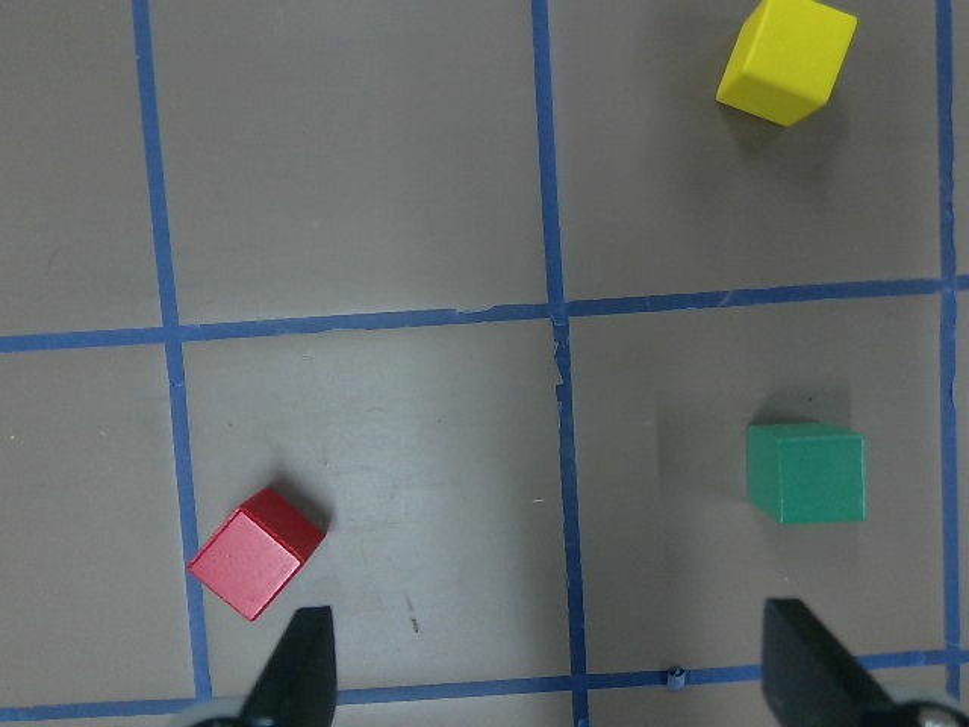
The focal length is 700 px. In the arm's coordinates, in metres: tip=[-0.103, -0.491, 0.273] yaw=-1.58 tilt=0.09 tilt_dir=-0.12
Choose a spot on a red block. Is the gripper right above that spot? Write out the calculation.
Red block: at (264, 544)
Where the gripper would land: (508, 447)
Error right in the picture ≈ -0.140 m
Error up in the picture ≈ -0.045 m
Picture right, in the arm's axes = (cos(yaw), sin(yaw)) = (cos(-1.58), sin(-1.58)) = (-0.009, -1.000)
Picture up, in the arm's axes = (-sin(yaw), cos(yaw)) = (1.000, -0.009)
Move = error right × picture right + error up × picture up = -0.140 × (-0.009, -1.000) + (-0.045) × (1.000, -0.009) = (-0.044, 0.140) m
New position = tip + move = (-0.103, -0.491) + (-0.044, 0.140) = (-0.147, -0.351) m
Length of the move = √((-0.044)² + 0.140²) = 0.147 m
Lined up (within 0.02 m)? 0.147 ≥ 0.02, so no
